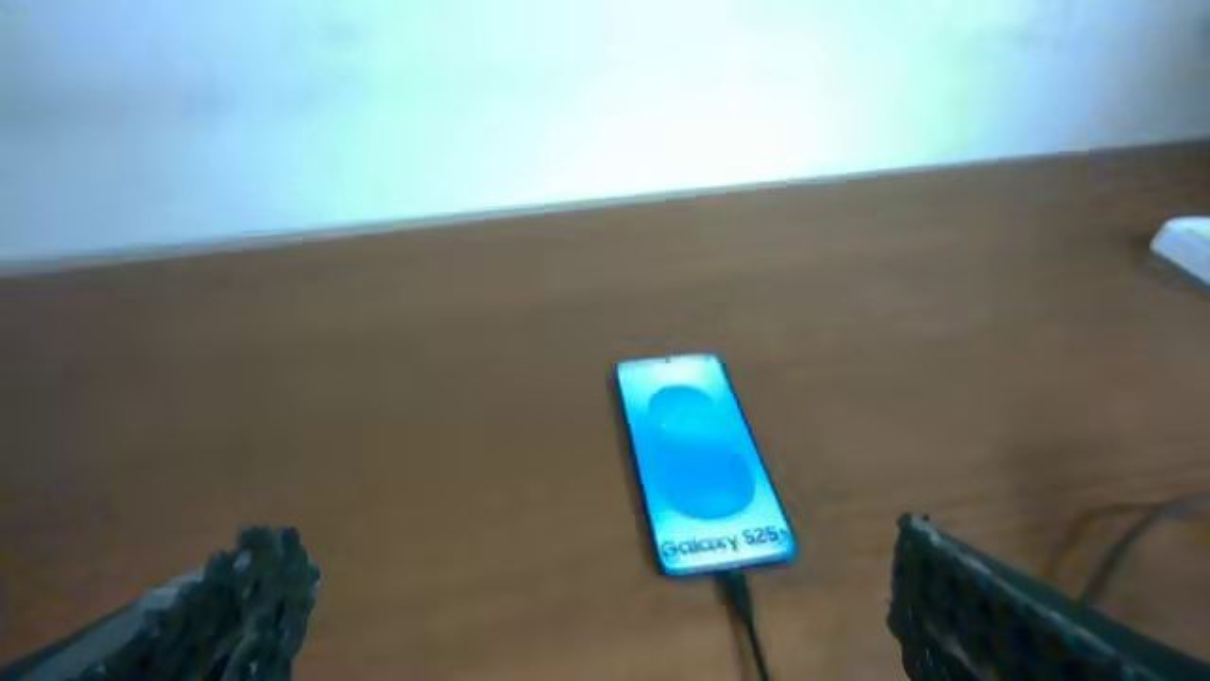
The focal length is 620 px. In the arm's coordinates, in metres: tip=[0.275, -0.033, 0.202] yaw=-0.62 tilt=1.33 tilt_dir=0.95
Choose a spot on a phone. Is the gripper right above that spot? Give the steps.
Phone: at (721, 523)
Spot straight below the gripper: below the picture
Offset right in the picture ~ 0.065 m
Offset up in the picture ~ 0.145 m
Picture right, in the arm's axes = (cos(yaw), sin(yaw)) = (cos(-0.62), sin(-0.62)) = (0.814, -0.581)
Picture up, in the arm's axes = (-sin(yaw), cos(yaw)) = (0.581, 0.814)
Move = offset right * picture right + offset up * picture up = 0.065 * (0.814, -0.581) + 0.145 * (0.581, 0.814) = (0.137, 0.080) m
Target = tip + move = (0.275, -0.033) + (0.137, 0.080) = (0.412, 0.047) m
Distance to move = sqrt(0.137**2 + 0.080**2) = 0.159 m
Lined up (within 0.02 m)? 0.159 >= 0.02, so no
